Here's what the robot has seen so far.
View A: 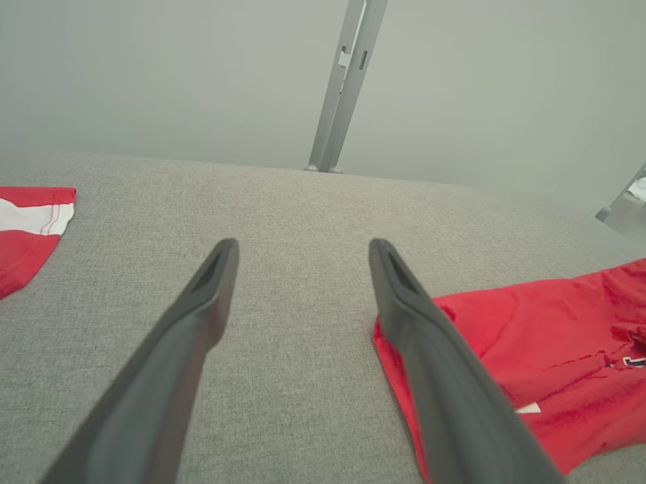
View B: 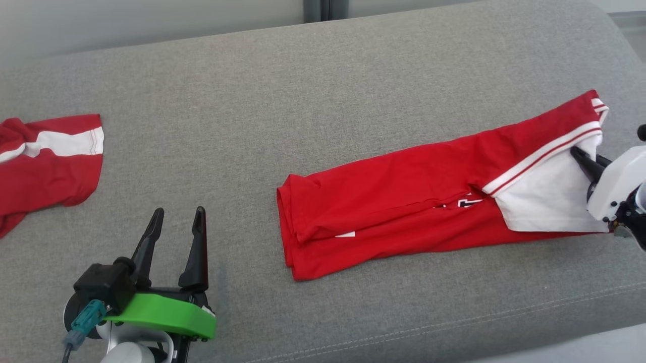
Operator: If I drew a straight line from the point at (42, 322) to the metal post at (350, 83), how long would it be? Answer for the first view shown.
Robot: about 67.7 centimetres
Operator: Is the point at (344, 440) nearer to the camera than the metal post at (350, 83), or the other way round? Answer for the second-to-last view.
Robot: the point at (344, 440)
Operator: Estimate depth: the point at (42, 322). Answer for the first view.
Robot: about 18.7 centimetres
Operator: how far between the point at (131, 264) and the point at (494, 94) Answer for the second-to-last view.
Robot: about 85.8 centimetres
